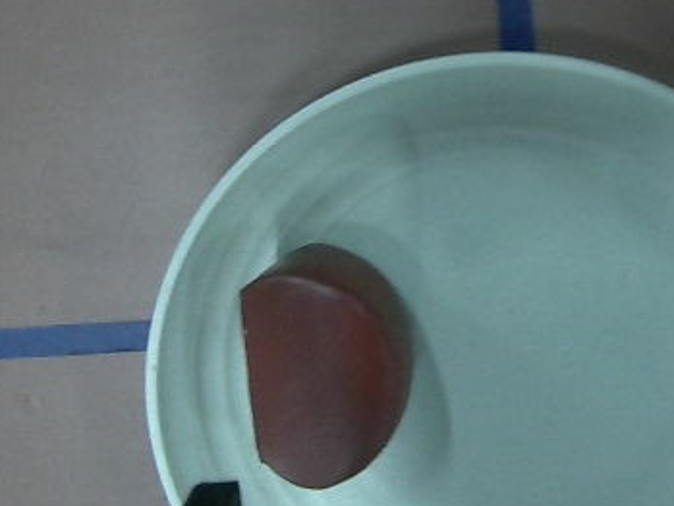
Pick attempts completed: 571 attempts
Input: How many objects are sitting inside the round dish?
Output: Just one.
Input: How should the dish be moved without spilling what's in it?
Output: Keep it level and move it slowly so the item inside doesn't slide out.
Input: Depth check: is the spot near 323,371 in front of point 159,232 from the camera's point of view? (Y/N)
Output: Y
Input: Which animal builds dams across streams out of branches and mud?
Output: Beavers build dams out of branches and mud.
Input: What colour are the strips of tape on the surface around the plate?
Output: The strips of tape are blue.
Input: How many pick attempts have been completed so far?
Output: So far, 571 pick attempts have been completed.
